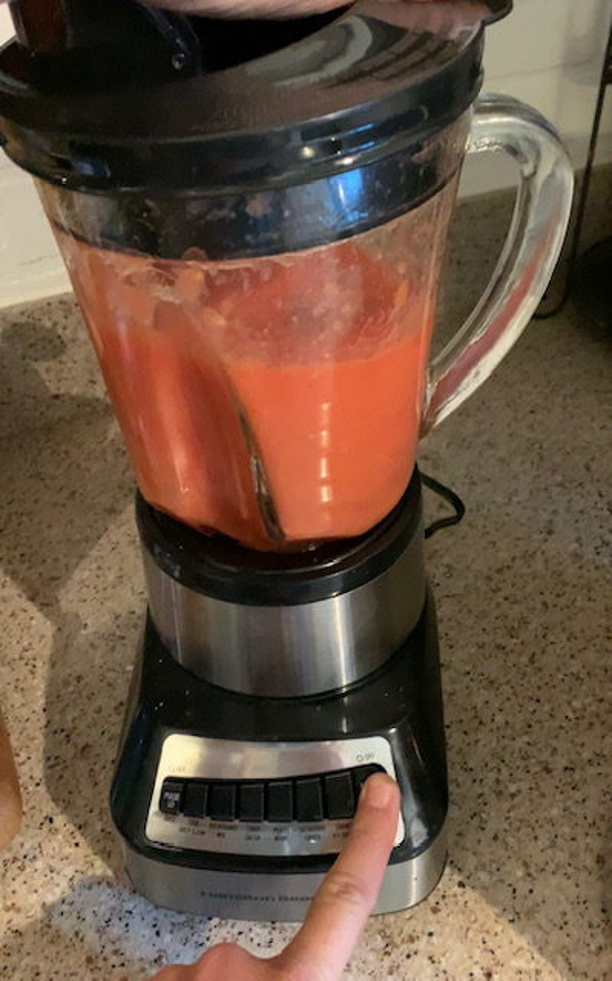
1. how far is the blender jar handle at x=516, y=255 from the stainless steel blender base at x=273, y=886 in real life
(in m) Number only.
0.328
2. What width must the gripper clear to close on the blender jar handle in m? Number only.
0.024
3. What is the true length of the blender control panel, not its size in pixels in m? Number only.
0.118
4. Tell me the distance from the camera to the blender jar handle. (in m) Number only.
0.644
